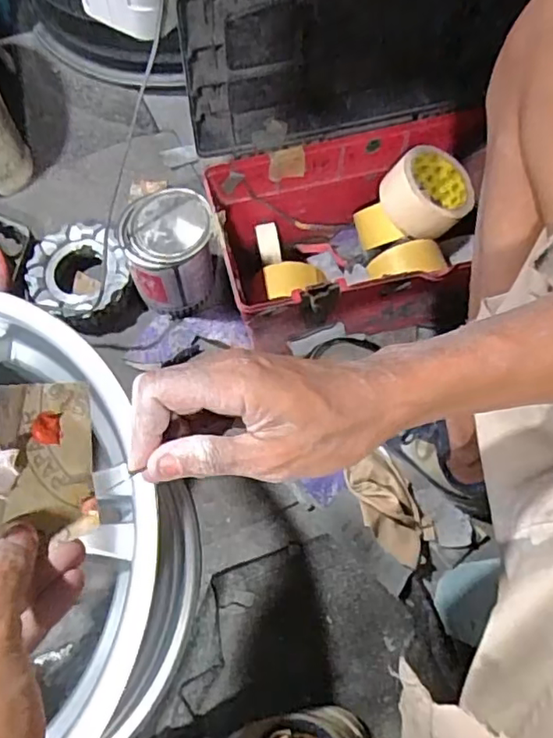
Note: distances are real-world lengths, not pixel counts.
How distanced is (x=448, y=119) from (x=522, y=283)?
11.79 inches

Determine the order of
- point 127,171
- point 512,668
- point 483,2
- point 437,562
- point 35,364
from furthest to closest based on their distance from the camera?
1. point 127,171
2. point 437,562
3. point 483,2
4. point 35,364
5. point 512,668

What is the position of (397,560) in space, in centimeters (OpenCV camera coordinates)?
(12.6, 20.3, 63.3)

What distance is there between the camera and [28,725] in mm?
182

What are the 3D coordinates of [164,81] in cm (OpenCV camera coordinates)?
(-17.4, -44.0, 87.1)

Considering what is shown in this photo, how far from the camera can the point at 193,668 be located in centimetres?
59.3

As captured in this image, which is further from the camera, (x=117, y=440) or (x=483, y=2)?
(x=483, y=2)

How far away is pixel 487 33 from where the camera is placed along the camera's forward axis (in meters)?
0.62

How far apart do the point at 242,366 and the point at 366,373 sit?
0.07 meters

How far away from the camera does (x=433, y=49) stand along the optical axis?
2.028 ft

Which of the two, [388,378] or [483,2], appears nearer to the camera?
[388,378]

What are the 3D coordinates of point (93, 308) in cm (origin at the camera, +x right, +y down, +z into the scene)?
(-22.8, -7.5, 69.8)

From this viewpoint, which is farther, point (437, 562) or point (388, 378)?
point (437, 562)

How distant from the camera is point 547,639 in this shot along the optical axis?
14.18 inches

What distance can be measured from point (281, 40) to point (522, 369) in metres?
0.41

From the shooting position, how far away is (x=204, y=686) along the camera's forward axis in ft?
1.93

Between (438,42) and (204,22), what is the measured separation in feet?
0.82

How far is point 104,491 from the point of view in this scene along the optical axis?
0.46 meters

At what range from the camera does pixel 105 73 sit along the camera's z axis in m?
0.87

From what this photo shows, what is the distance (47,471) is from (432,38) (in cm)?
57.5

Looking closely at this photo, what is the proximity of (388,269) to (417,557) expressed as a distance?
0.33m

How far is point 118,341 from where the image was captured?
0.74 m

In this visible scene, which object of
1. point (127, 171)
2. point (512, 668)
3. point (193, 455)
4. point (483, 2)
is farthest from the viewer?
point (127, 171)
